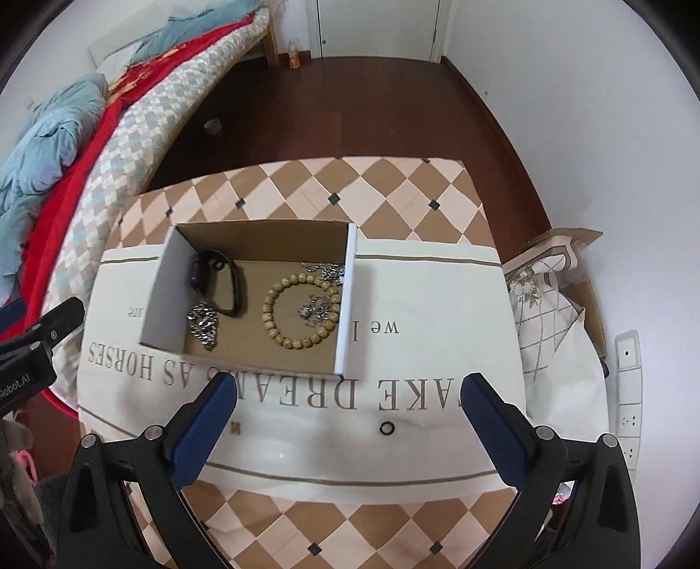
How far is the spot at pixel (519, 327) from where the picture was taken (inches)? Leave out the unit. 19.9
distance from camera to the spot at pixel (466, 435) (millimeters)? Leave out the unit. 216
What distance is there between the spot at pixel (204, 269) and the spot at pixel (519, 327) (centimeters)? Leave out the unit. 59.2
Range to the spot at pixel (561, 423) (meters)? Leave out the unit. 0.412
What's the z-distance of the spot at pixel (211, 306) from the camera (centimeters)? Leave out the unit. 25.3
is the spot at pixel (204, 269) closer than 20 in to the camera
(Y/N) Y.
